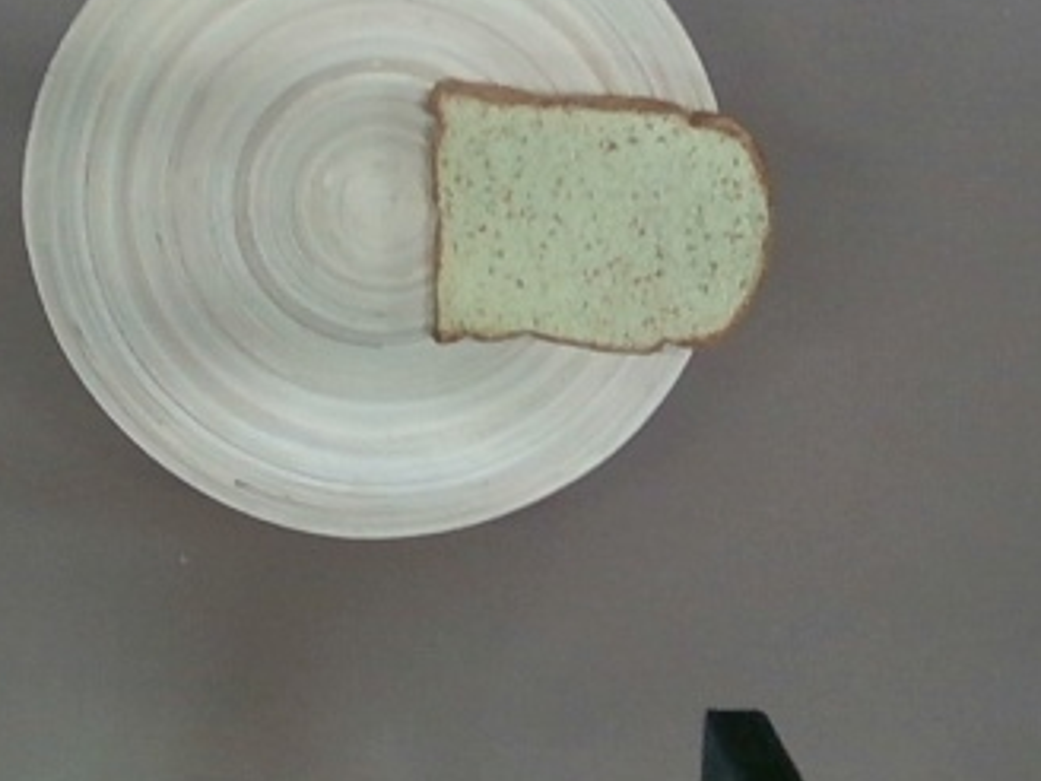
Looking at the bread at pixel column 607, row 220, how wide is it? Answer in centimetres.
13.6 cm.
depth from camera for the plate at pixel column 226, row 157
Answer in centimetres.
53.6 cm.
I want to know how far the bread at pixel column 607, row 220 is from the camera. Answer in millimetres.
516 mm.
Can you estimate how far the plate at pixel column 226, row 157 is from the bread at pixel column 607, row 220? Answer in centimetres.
16.6 cm.
